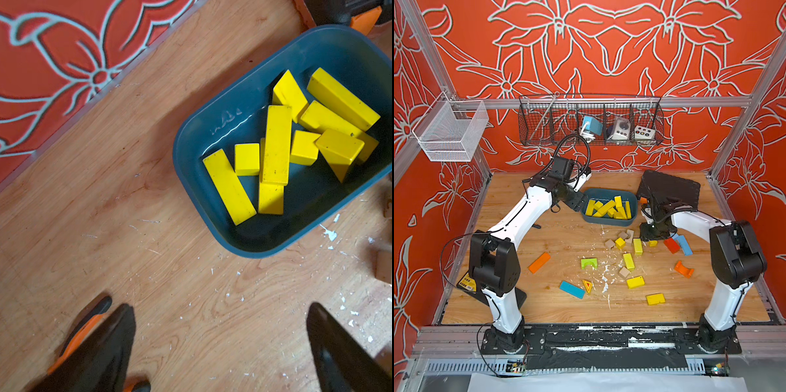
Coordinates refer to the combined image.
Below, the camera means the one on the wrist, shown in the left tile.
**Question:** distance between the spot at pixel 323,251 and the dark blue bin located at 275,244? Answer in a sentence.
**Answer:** My estimate is 8.2 cm.

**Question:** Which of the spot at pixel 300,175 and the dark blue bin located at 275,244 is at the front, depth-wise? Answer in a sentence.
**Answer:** The dark blue bin located at 275,244 is nearer.

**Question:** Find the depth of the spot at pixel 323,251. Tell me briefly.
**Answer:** Somewhere near 24.8 cm.

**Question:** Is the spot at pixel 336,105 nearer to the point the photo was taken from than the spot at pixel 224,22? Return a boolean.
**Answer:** true

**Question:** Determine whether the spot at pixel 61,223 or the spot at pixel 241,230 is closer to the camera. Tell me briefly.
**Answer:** the spot at pixel 241,230

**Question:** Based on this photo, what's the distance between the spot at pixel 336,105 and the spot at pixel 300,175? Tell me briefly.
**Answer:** Roughly 8.9 cm in a straight line.

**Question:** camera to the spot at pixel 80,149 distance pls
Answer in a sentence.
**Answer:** It's 34.9 cm away.

